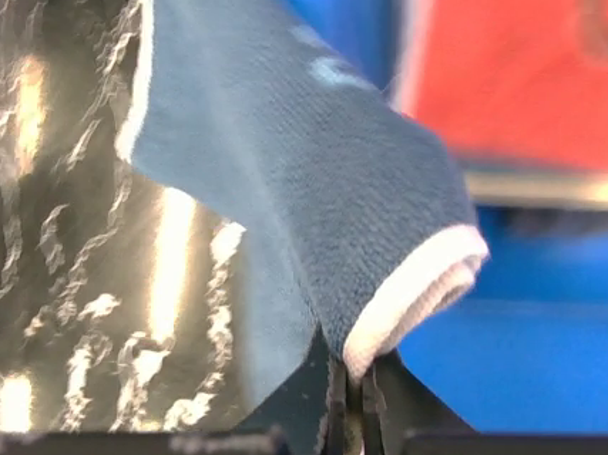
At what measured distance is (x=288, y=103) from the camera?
143 mm

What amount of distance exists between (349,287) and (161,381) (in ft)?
0.972

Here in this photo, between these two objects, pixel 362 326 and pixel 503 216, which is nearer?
pixel 362 326

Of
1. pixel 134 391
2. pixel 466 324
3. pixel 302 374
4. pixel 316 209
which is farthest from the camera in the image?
pixel 134 391

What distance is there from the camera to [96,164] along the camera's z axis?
1.114 ft

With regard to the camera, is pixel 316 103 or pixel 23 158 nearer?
pixel 316 103

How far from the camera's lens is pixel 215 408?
37.2 centimetres

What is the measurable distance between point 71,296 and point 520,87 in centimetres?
29.7

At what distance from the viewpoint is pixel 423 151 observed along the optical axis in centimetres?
12.6

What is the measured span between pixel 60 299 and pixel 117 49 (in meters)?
0.164

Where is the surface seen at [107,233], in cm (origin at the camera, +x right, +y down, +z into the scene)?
(-11.8, 0.4, 35.1)

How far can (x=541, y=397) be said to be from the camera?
0.796ft

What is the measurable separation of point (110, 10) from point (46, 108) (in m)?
0.069

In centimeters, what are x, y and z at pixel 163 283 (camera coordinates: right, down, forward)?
(-8.6, 3.5, 35.3)

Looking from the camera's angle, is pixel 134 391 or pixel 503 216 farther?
pixel 134 391

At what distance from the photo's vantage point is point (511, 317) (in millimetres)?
280

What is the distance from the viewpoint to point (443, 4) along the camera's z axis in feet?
0.690

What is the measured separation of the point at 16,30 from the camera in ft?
1.071

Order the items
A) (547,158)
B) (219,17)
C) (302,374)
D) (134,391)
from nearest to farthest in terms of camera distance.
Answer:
(302,374) < (219,17) < (547,158) < (134,391)

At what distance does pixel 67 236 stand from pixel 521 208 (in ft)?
0.880

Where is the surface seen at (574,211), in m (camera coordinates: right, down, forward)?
(0.130, -0.008, 0.257)

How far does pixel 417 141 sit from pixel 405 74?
101 millimetres

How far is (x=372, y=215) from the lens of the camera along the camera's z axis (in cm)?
11.7
